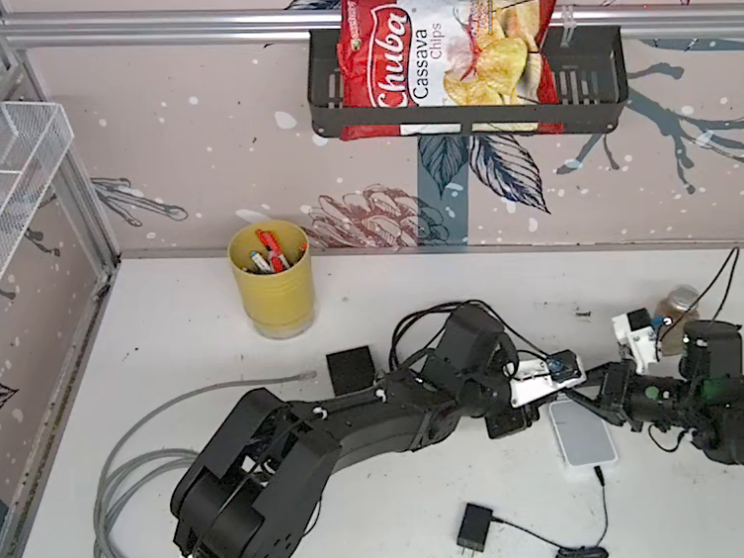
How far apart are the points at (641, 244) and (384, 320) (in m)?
0.491
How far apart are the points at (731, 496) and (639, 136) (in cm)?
54.3
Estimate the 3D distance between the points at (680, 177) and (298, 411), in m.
0.848
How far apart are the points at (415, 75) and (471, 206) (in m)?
0.357
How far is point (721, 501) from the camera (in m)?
0.939
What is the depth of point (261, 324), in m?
1.101
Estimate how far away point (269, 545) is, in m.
0.537
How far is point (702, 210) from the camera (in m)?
1.224
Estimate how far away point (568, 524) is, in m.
0.925
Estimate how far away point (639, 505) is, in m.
0.934
